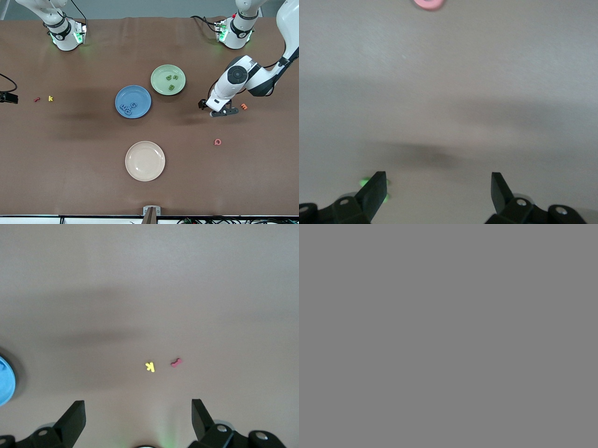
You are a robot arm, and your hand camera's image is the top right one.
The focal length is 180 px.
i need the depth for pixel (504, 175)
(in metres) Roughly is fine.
The camera is 0.23 metres from pixel (504, 175).
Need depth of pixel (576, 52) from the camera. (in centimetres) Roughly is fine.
The camera is 20 centimetres from pixel (576, 52).
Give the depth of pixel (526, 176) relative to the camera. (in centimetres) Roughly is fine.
I'd say 23 centimetres.
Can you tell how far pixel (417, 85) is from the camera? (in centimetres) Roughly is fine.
It's roughly 21 centimetres from the lens.
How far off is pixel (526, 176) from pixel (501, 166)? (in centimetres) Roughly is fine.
Roughly 3 centimetres in a straight line.
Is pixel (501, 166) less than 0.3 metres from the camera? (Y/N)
Y
